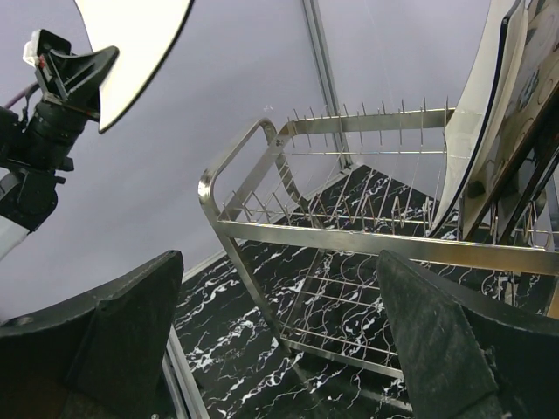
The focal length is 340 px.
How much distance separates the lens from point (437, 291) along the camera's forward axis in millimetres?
94

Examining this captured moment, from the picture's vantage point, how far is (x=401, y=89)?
74.9cm

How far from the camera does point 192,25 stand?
2.424 feet

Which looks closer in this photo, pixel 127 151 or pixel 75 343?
pixel 75 343

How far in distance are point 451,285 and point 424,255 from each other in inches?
9.81

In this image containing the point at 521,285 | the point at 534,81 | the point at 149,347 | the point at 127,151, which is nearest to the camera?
the point at 149,347

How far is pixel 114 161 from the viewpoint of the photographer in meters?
0.780

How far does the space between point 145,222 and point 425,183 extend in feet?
2.375

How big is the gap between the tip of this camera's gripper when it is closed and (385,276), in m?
0.045

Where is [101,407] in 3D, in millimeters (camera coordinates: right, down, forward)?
(-44, 48, 83)

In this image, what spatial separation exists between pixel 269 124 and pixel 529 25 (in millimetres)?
345

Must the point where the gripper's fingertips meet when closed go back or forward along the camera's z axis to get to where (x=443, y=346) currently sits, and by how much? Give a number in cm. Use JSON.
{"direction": "back", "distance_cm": 6.1}

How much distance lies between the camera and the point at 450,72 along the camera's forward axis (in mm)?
623

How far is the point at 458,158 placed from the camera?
38.3 centimetres

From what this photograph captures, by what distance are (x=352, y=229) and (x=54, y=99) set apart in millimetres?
676

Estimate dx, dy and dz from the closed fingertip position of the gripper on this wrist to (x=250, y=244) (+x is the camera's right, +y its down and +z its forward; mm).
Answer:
(-88, 68, 796)

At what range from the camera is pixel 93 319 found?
0.079 meters

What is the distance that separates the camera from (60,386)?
0.068 meters

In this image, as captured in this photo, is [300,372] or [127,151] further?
[127,151]

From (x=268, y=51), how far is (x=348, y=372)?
74.3cm

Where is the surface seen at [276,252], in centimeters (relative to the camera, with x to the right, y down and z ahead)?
(-1.7, 10.3, 89.2)

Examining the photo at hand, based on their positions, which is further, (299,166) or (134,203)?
(299,166)

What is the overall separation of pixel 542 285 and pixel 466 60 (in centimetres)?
43.0

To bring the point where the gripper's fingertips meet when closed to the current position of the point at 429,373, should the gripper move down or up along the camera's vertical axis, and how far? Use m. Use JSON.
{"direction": "down", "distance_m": 0.027}

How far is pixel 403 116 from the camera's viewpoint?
0.502 meters

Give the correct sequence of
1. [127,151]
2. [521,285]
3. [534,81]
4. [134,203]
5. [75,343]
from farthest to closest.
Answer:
[134,203] > [127,151] > [521,285] > [534,81] > [75,343]

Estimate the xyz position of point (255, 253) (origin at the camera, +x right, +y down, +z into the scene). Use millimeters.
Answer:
(-73, 107, 912)
